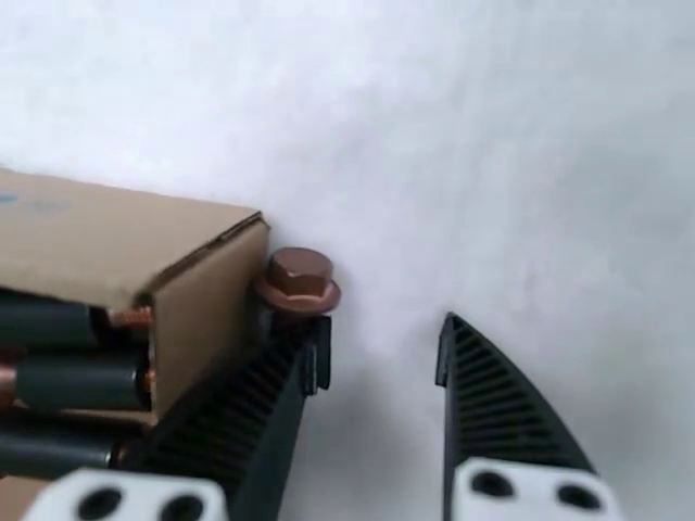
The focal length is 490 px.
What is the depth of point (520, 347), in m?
0.13
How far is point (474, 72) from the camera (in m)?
0.11
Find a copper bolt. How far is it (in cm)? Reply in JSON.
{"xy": [299, 280], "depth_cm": 11.4}
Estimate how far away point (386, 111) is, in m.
0.12
